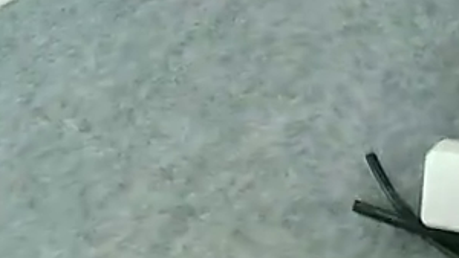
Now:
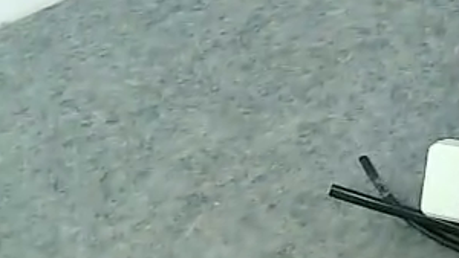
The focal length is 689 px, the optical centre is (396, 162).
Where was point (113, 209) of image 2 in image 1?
[95, 228]
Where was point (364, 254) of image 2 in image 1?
out of view
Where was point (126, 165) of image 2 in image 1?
[105, 178]
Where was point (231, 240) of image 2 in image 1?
[222, 257]
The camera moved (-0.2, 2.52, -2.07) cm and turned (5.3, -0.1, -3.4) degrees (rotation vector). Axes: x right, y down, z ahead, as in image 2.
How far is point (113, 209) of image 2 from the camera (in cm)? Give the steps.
Same point in image 1: (95, 228)
Lens distortion: small
With the camera's turn undone = (95, 228) rotated by (-5.3, 0.1, 3.4) degrees = (87, 275)
Parallax in y = 275 - 209 = 66 px
Pixels from centre = 275 - 162 = 113 px
Depth = (focal length * move down - pixels from centre * move ahead) / parallax = (689 * 2.52 - 113 * (-2.07)) / 66 = (1736.28 - (-233.91)) / 66 = 1970.19 / 66 = 29.9 cm
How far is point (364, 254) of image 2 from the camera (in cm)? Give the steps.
Same point in image 1: out of view, so can't triangulate
Depth by eye ≈ 27.7 cm
